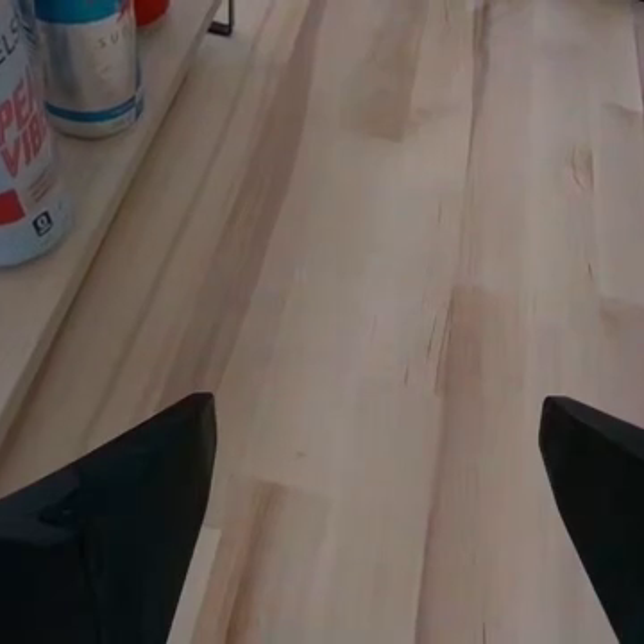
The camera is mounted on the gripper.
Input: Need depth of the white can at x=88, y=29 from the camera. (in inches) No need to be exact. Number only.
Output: 10
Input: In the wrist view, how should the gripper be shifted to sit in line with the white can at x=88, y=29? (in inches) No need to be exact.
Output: 5 left / 4 up
